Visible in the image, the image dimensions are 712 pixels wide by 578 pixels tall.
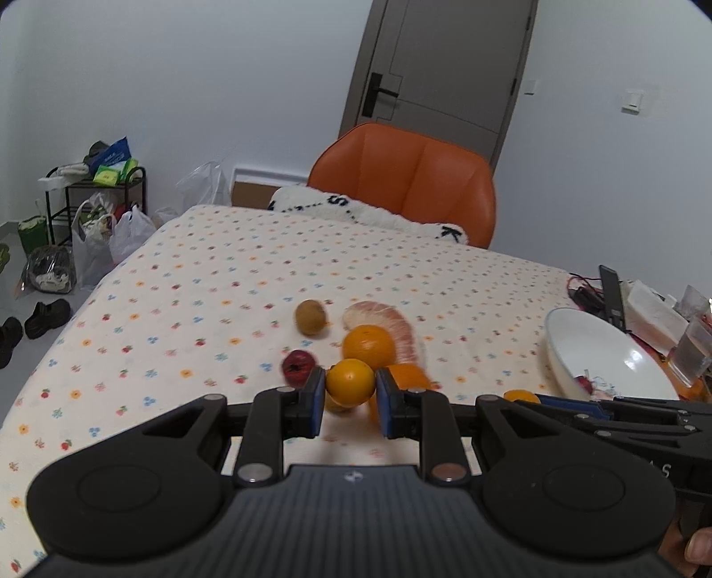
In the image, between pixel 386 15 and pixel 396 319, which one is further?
pixel 386 15

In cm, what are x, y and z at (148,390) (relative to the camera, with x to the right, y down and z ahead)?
(-12.8, 5.8, 17.3)

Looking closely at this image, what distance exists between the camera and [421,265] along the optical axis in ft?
1.389

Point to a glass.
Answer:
(690, 351)

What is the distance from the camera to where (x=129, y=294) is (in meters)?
0.241

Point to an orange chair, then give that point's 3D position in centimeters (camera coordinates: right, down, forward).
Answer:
[405,191], at (13.6, -27.7, 83.1)

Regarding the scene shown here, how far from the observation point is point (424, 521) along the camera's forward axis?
0.046 m

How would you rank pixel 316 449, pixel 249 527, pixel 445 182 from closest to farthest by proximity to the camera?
pixel 249 527
pixel 316 449
pixel 445 182

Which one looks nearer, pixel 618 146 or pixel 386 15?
pixel 618 146

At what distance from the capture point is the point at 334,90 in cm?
138.5

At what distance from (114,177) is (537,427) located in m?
1.800

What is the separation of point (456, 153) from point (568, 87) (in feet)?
3.120

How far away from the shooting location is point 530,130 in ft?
4.418

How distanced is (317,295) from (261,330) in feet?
0.251

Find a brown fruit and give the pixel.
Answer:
[312,317]

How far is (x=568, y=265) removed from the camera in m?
1.111

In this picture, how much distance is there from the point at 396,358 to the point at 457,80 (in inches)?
67.55

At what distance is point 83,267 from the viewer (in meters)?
1.171

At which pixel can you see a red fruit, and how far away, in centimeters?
[297,367], 20.2 centimeters

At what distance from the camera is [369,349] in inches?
8.51

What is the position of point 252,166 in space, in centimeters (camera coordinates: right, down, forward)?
(-51.5, -66.8, 154.3)

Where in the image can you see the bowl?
[592, 343]
